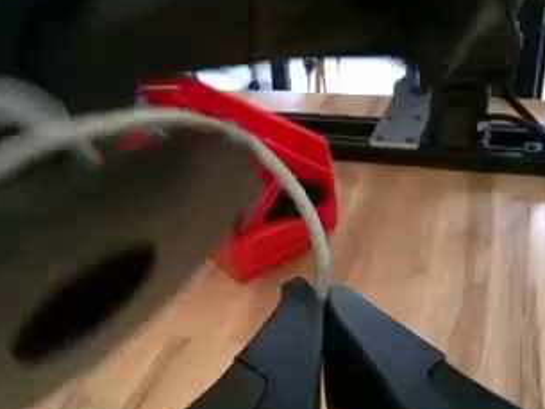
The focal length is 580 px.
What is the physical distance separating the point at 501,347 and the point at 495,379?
0.101 ft

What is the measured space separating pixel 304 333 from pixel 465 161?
55.7cm

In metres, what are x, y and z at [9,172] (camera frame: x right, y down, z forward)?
(-0.038, -0.005, 0.082)

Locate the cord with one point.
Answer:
(313, 227)

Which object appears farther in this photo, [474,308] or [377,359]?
[474,308]

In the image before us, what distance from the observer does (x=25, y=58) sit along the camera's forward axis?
0.087 metres

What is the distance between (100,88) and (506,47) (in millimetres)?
521

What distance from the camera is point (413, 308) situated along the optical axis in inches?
17.29

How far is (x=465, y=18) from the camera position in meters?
0.112

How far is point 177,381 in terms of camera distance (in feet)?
1.303

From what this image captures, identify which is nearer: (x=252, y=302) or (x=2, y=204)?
(x=2, y=204)

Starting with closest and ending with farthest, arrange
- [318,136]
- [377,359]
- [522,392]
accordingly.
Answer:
[377,359] < [522,392] < [318,136]

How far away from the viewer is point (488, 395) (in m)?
0.065

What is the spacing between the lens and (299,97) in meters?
0.811

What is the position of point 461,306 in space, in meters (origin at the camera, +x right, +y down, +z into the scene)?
(0.142, 0.077, 0.437)

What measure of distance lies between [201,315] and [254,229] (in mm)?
80

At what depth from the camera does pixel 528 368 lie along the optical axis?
382 mm

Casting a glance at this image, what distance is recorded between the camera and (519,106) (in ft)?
2.104
